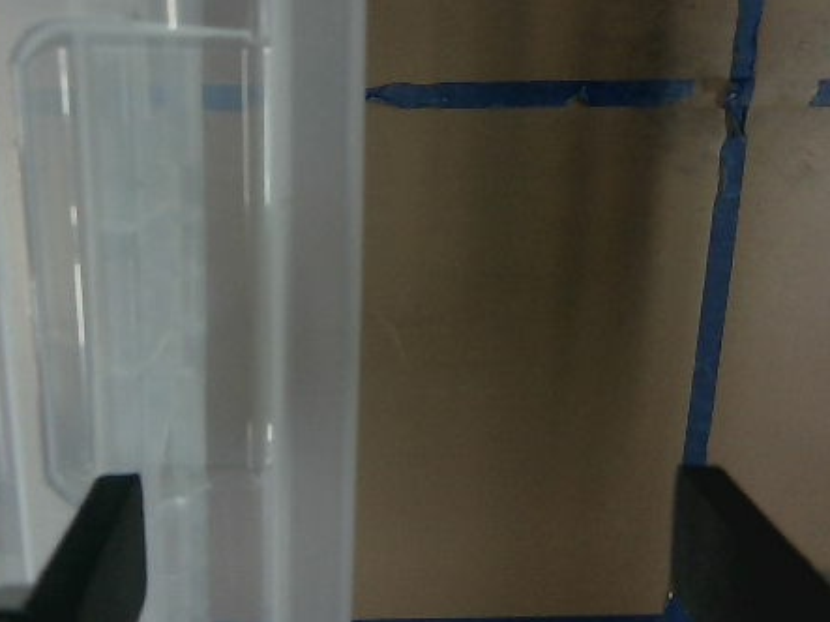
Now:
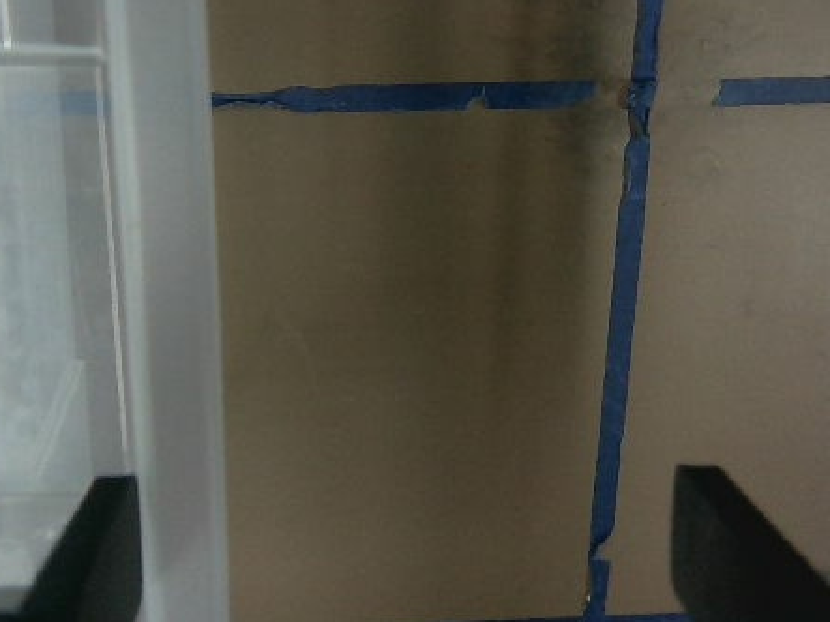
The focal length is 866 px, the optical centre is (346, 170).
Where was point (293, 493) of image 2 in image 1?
[381, 484]
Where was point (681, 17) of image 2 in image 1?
[781, 18]
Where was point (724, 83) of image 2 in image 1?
[822, 84]
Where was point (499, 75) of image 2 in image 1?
[599, 73]
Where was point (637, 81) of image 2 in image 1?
[736, 81]
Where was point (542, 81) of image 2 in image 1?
[641, 80]
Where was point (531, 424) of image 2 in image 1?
[618, 420]
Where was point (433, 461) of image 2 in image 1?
[520, 455]
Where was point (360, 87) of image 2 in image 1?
[462, 83]
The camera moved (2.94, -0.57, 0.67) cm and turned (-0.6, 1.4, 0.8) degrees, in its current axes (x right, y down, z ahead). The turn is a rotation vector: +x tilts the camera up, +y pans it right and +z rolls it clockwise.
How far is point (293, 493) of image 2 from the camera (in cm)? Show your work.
Match in image 1: (381, 484)
Lens distortion: small
With the camera's turn undone = (381, 484) rotated by (0.6, -1.4, -0.8) degrees = (364, 473)
Disparity in x = 364 − 293 = 71 px
Pixels from centre = 364 − 346 = 18 px
Depth = (focal length × move right − pixels from centre × move ahead) / disparity = (866 × 2.94 − 18 × 0.67) / 71 = (2546.04 − 12.06) / 71 = 2533.98 / 71 = 35.7 cm
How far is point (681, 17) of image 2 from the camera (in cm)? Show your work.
Match in image 1: (781, 18)
Lens distortion: small
With the camera's turn undone = (781, 18) rotated by (0.6, -1.4, -0.8) degrees = (753, 5)
Disparity in x = 753 − 681 = 72 px
Pixels from centre = 753 − 346 = 407 px
Depth = (focal length × move right − pixels from centre × move ahead) / disparity = (866 × 2.94 − 407 × 0.67) / 72 = (2546.04 − 272.69) / 72 = 2273.35 / 72 = 31.6 cm
